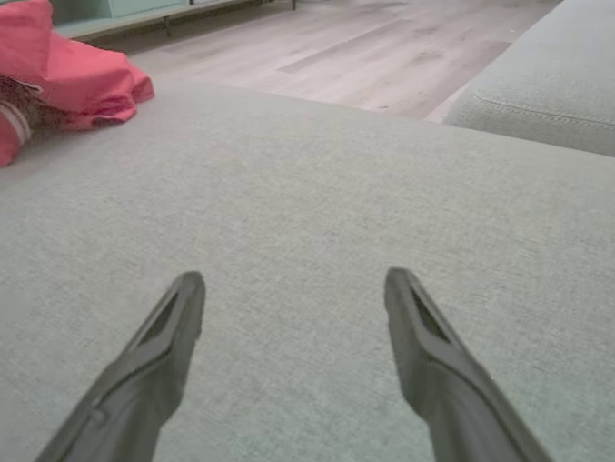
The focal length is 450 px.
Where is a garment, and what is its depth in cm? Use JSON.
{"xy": [22, 72], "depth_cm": 33.0}
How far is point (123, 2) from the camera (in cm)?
202.0
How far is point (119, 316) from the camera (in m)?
0.217
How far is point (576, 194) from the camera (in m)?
0.274
